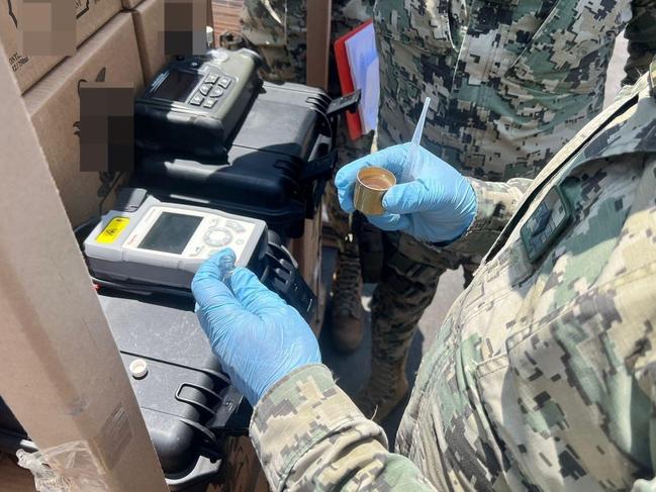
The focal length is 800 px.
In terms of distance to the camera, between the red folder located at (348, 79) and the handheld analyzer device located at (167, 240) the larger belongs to the red folder.
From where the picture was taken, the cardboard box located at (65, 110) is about 37.8 in away.
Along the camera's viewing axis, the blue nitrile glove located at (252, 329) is 35.4 in out.
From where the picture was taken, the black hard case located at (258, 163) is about 41.8 in away.
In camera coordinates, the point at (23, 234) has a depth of 23.1 in.
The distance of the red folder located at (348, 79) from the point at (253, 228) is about 26.4 in.
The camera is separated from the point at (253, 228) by 38.5 in.
